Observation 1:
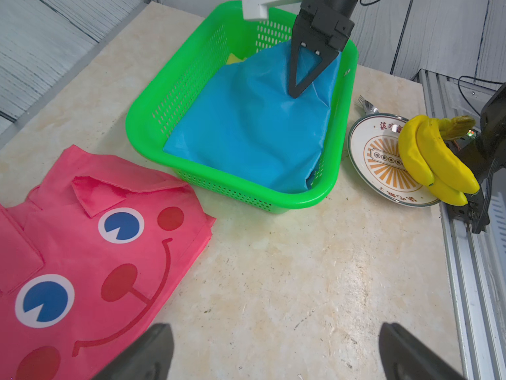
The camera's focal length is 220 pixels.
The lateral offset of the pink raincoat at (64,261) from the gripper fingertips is 0.234 m left.
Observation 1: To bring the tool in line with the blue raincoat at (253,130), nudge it left.
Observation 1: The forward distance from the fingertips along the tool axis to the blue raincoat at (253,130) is 0.267 m.
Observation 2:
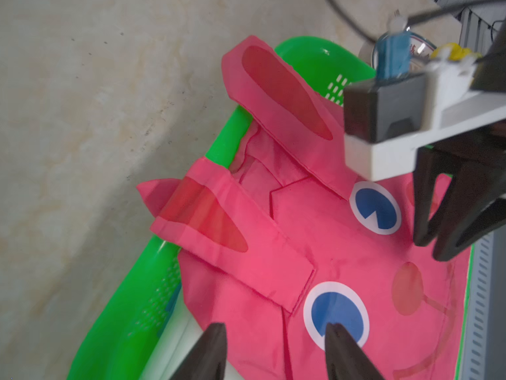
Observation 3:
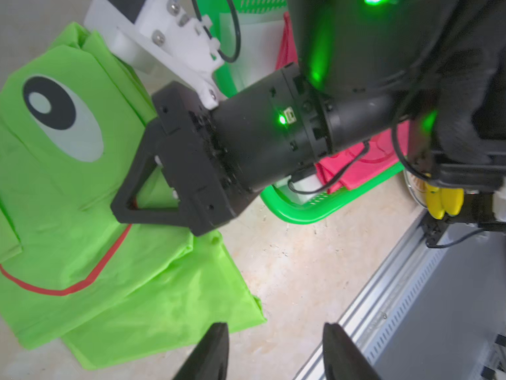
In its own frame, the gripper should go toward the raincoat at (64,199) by 0.137 m left and 0.022 m up.
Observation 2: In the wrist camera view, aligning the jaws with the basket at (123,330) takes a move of 0.090 m left and 0.040 m down.
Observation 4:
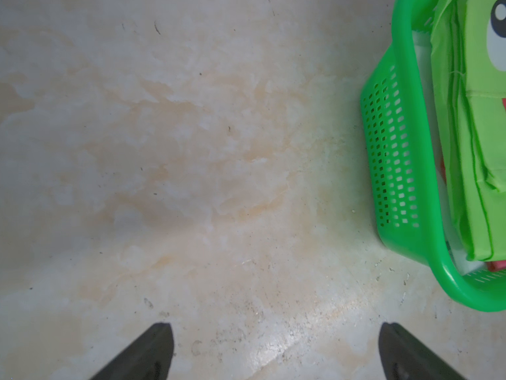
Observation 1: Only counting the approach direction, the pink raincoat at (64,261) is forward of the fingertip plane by 0.136 m.
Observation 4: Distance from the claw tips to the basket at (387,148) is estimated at 0.189 m.
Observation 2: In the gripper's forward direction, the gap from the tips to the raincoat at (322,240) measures 0.088 m.
